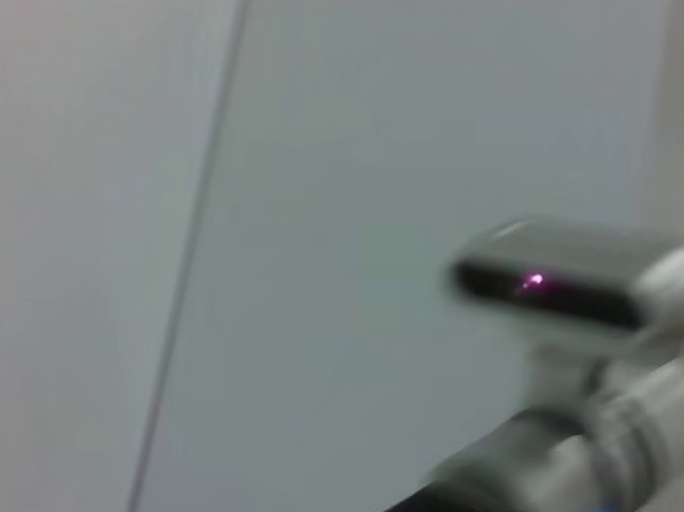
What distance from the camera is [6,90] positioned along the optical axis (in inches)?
28.48

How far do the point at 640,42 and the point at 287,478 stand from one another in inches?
19.46

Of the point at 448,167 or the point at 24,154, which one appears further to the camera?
the point at 448,167

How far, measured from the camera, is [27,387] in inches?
30.75

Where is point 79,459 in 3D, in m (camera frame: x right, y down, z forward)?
(-0.208, 0.161, 0.861)

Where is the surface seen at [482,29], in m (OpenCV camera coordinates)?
(0.128, -0.206, 1.005)

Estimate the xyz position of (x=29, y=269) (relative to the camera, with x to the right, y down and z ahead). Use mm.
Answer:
(-219, 10, 769)

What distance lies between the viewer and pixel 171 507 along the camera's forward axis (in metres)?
0.940

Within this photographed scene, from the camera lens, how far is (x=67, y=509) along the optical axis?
0.851m

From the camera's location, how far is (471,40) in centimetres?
100.4

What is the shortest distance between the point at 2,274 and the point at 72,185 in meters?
0.100

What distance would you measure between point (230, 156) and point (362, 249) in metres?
0.154

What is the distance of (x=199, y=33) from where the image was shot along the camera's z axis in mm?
980

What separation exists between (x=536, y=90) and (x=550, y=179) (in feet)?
0.282

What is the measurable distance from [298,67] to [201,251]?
19.4 cm

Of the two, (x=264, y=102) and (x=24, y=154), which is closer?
(x=24, y=154)

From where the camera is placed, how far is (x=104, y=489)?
35.61 inches

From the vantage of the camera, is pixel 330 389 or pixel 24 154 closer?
pixel 24 154

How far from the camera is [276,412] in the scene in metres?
0.941

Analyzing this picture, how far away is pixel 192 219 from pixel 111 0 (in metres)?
0.227

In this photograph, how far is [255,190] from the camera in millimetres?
996
